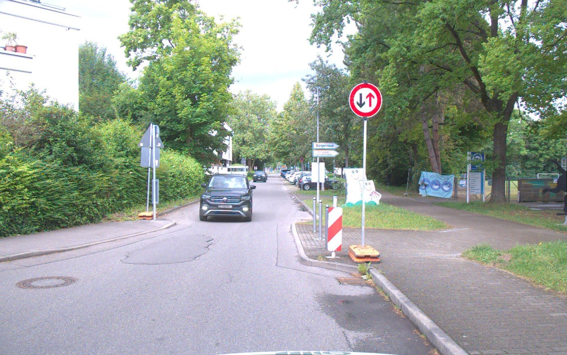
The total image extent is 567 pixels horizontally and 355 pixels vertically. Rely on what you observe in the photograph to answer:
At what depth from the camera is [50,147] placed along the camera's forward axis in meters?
12.5

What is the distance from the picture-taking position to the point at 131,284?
6.79 m

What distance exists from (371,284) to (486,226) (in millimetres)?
11299

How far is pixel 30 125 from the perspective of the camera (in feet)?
39.2

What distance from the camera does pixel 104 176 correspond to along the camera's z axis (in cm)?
1435

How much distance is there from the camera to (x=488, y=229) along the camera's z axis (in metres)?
15.7

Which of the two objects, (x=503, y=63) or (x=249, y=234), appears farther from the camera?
(x=503, y=63)

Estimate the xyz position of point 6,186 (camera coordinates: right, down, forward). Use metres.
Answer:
(-6.26, 0.24, 10.57)

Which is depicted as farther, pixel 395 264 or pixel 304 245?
pixel 304 245

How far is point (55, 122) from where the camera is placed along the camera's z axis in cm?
1280

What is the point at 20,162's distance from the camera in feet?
37.6

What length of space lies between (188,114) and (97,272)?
22924 mm

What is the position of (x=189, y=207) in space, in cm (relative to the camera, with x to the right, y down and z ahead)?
(-456, 145, 2210)

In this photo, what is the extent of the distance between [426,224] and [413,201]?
48.9 ft

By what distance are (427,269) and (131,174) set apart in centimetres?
1203

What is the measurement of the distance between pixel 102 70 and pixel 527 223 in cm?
3030

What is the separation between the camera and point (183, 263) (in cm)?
847

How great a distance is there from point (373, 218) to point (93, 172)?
9327mm

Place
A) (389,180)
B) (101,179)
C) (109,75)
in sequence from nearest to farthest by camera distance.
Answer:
(101,179), (109,75), (389,180)

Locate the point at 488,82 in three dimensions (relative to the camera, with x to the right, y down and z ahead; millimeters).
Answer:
(6653, -2928, 15871)

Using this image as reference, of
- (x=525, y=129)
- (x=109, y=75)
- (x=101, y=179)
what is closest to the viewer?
(x=101, y=179)

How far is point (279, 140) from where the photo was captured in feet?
211

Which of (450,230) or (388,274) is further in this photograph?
(450,230)
